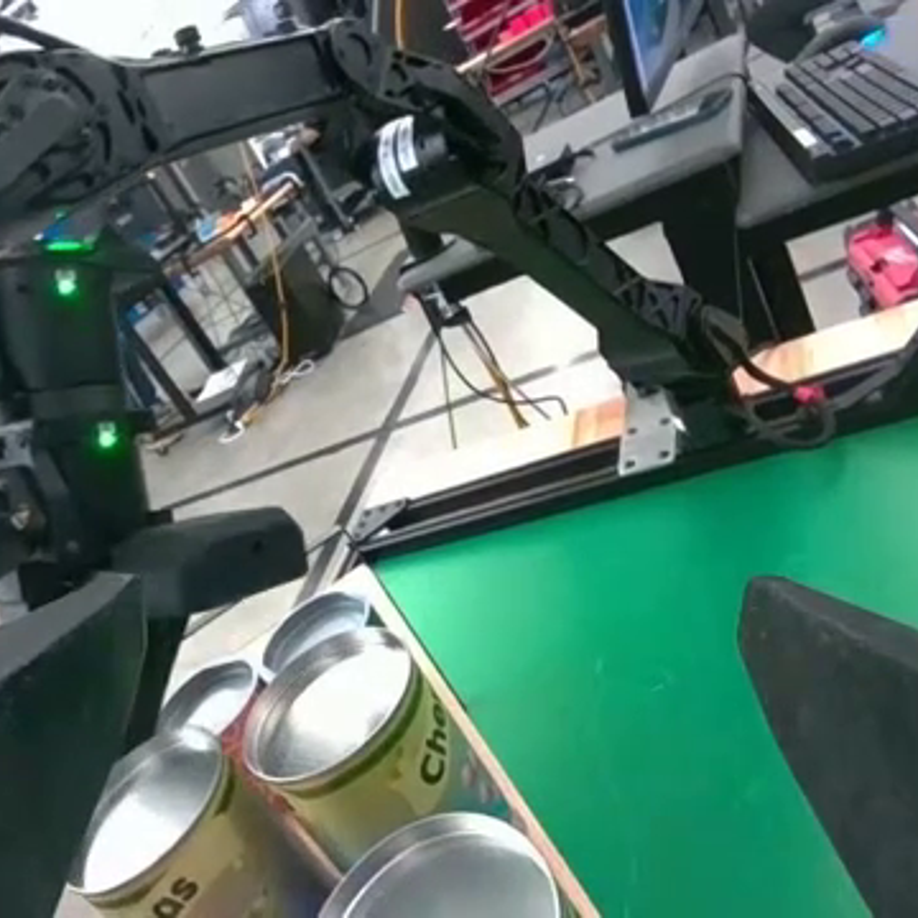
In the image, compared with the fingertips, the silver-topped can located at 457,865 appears lower.
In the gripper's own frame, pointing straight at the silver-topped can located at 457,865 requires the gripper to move down.
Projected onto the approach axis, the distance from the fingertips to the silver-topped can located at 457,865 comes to 6cm.
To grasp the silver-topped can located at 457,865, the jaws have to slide right.
